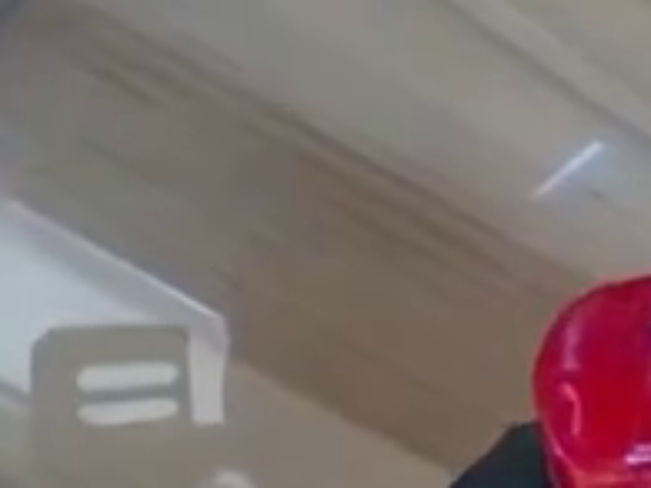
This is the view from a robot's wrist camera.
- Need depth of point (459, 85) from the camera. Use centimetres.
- 15.4 centimetres
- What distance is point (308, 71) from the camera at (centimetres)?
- 15.5 centimetres
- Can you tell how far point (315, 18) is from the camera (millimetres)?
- 155 millimetres
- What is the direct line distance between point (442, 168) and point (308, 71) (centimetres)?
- 2.3 centimetres
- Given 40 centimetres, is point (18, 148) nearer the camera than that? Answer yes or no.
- yes
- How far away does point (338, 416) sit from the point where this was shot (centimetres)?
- 15.5 centimetres
